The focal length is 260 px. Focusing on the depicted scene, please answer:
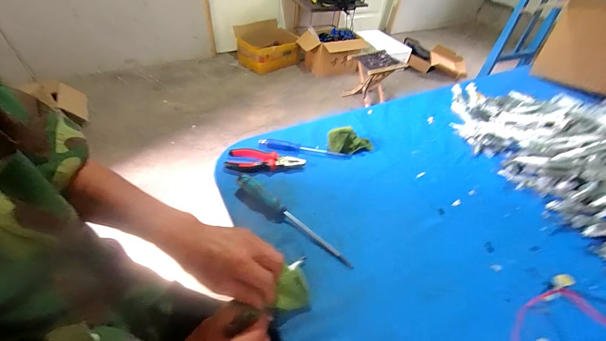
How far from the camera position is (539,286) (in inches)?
16.53

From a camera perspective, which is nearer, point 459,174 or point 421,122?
point 459,174

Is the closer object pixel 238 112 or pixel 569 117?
pixel 569 117

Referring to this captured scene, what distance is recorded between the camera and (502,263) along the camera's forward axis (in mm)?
444

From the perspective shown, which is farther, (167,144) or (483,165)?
(167,144)

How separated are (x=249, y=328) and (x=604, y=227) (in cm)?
63.0

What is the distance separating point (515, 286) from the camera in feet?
1.361

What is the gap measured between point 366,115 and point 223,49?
210.7cm

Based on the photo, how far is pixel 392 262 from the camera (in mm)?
427

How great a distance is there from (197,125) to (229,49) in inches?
42.55

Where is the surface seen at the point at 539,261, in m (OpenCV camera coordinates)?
(0.407, 0.157, 0.455)

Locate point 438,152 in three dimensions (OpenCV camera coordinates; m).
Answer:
(0.324, -0.043, 0.631)

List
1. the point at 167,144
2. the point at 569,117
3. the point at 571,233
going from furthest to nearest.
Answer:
1. the point at 167,144
2. the point at 569,117
3. the point at 571,233

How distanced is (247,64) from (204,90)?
1.615 feet

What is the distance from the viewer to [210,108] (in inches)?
70.77

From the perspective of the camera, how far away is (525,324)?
0.377 m

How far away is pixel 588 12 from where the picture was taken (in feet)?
2.713

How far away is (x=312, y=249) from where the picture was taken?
43.4cm

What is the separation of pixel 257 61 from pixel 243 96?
388 mm

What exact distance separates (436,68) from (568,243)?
2.243 metres

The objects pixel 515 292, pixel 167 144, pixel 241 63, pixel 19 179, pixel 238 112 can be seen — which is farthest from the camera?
pixel 241 63

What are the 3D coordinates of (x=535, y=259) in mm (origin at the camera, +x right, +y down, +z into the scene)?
(403, 154, 457)

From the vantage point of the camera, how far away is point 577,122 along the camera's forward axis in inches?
22.10
